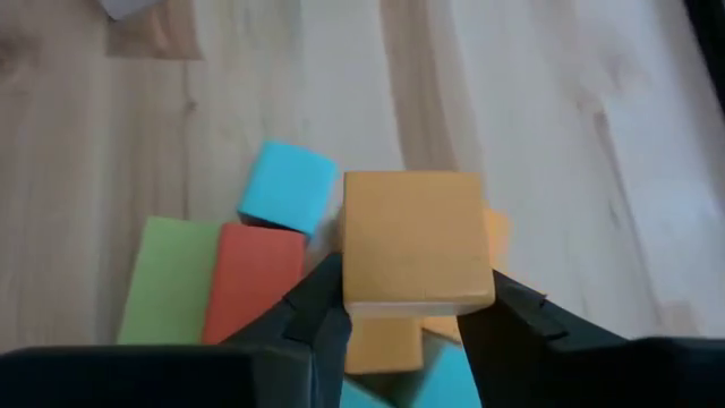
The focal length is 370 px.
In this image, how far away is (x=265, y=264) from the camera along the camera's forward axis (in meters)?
0.127

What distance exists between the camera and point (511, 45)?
0.215m

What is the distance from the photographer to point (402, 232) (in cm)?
8.0

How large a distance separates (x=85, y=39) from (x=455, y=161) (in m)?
0.181

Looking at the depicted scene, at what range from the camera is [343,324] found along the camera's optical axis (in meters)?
0.089

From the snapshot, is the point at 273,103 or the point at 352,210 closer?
the point at 352,210

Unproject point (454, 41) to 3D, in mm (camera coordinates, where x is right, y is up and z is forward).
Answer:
(49, 93, 207)

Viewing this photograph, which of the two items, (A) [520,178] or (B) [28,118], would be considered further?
(A) [520,178]

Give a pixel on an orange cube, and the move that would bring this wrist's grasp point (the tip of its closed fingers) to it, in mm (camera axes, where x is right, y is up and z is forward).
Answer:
[414, 240], offset (-1, 11, -30)

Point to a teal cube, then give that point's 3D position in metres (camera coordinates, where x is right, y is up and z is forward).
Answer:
(288, 186), at (-0.030, 0.007, 0.136)

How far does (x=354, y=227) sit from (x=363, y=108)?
117mm

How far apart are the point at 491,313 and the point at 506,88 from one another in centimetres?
16.5

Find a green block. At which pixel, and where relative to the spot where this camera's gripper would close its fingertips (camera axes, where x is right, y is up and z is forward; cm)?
[170, 281], offset (-8.4, -0.9, 2.7)

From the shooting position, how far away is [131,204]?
0.151m

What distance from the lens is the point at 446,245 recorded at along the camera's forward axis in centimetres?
8.0

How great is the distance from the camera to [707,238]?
21.1 centimetres

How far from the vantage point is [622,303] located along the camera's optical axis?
0.621ft

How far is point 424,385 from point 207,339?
0.075 m

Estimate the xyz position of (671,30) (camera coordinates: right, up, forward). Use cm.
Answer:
(20.6, 12.0, 24.8)

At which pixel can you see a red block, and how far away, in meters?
(252, 281), 0.125 meters

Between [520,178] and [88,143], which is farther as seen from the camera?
[520,178]
